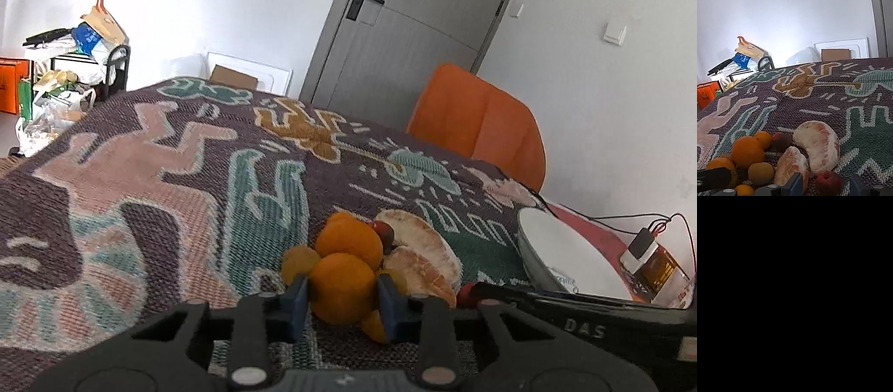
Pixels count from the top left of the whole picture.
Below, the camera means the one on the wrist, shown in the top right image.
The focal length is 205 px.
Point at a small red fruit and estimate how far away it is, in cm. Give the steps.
Location: (828, 183)
Edges: (814, 185), (842, 184)
Size in the image = sqrt((842 - 814)^2 + (185 - 184)^2) = 28 px
True size: about 2.5 cm
Distance from the camera = focal length * true size / size in the image = 205 * 2.5 / 28 = 18.3 cm
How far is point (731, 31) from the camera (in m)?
1.782
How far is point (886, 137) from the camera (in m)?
0.225
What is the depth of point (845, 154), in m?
0.224
